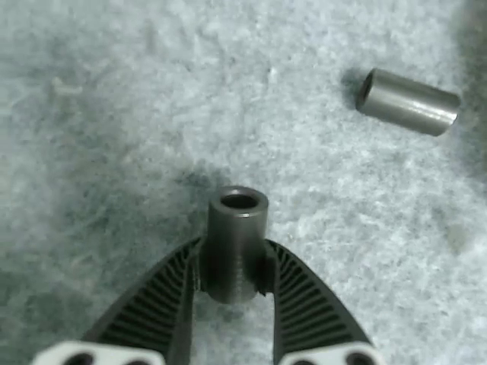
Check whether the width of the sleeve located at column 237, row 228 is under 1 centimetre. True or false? false
